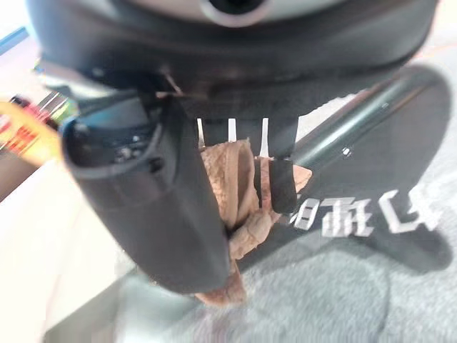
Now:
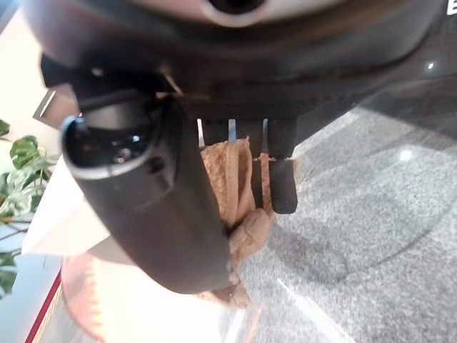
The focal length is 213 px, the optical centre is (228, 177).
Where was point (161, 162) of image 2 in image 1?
on the gripper
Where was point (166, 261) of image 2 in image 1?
on the gripper
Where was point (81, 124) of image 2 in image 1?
on the gripper
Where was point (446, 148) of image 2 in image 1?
[378, 253]
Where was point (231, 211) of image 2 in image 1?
moved
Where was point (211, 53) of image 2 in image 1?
on the gripper
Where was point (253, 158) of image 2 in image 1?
moved
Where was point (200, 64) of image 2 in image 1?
on the gripper
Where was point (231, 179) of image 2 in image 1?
moved
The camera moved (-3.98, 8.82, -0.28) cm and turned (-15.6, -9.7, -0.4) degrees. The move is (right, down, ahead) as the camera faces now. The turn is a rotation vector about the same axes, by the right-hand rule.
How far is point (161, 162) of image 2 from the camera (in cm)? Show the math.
Match in image 1: it moves with the camera, so can't triangulate
Depth ~ 5.2 cm
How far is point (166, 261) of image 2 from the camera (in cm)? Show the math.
Match in image 1: it moves with the camera, so can't triangulate
Depth ~ 7.0 cm
